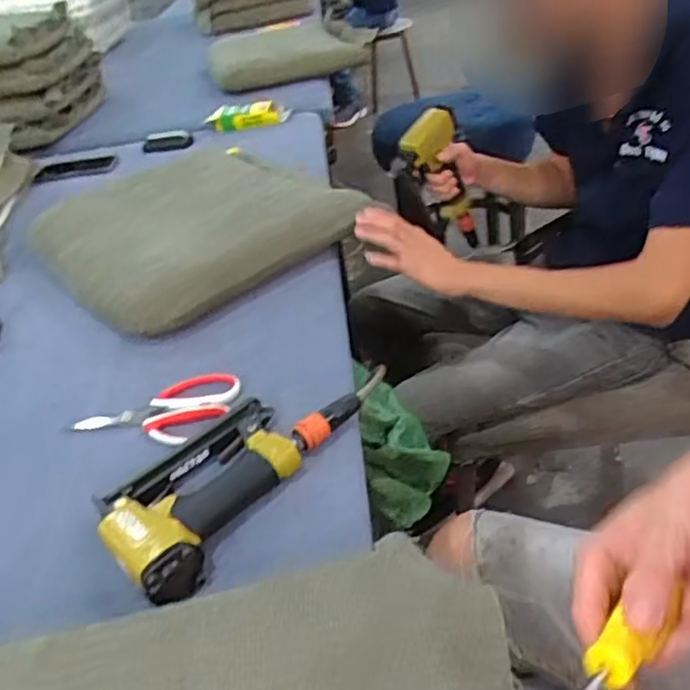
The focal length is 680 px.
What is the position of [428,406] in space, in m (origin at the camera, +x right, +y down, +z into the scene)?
(0.127, 0.094, 1.033)

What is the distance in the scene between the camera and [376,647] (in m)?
0.408

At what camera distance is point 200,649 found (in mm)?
428

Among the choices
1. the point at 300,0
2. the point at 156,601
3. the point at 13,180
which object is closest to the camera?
the point at 156,601

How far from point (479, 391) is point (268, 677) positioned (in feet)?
2.250

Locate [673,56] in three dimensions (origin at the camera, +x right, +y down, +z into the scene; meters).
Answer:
(0.388, -0.340, 0.796)

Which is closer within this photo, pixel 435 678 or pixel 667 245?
pixel 435 678

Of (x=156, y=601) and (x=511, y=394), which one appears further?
(x=511, y=394)

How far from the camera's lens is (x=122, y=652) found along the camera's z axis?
433 mm

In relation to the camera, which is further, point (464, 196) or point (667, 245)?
point (464, 196)

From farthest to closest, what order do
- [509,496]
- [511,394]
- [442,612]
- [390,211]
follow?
[509,496], [511,394], [390,211], [442,612]

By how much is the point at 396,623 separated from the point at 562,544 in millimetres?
245

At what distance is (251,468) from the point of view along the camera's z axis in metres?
0.590

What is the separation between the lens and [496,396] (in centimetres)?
102.9

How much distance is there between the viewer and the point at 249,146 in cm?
139.7

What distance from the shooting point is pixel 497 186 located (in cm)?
109.0

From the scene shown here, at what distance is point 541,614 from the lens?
22.29 inches

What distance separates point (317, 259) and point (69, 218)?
0.394 m

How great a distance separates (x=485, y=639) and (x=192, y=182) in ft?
2.761

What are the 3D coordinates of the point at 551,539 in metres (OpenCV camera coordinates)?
(0.188, 0.177, 0.615)

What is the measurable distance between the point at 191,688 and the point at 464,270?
2.122 ft

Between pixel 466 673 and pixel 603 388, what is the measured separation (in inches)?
29.47

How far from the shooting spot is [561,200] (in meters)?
1.183
